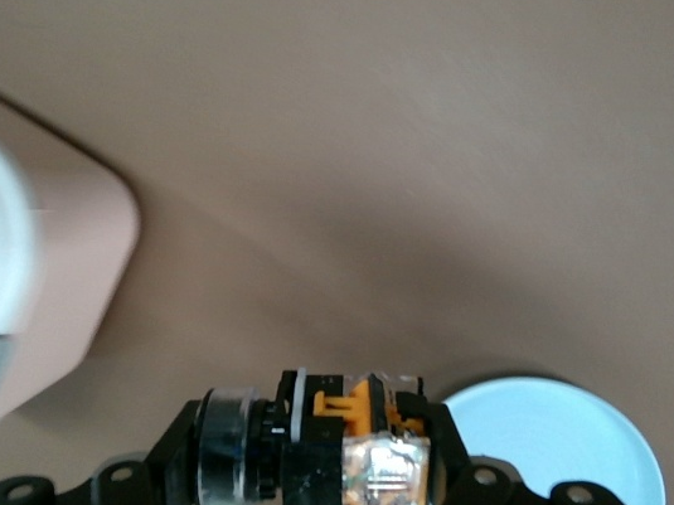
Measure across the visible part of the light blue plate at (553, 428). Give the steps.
Real size ≈ 15.7 cm
Opposite edges: (447, 402), (662, 477)
Apparent size = √((662 - 447)² + (477 - 402)²) = 228 px
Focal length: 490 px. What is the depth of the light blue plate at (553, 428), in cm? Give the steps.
Distance = focal length · real size / apparent size = 490 · 15.7 / 228 = 33.7 cm
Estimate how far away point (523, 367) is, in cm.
35.6
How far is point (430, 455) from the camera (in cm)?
13.3
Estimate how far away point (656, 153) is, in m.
0.318
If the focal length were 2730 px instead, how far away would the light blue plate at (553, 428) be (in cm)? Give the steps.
Distance = focal length · real size / apparent size = 2730 · 15.7 / 228 = 188.0 cm
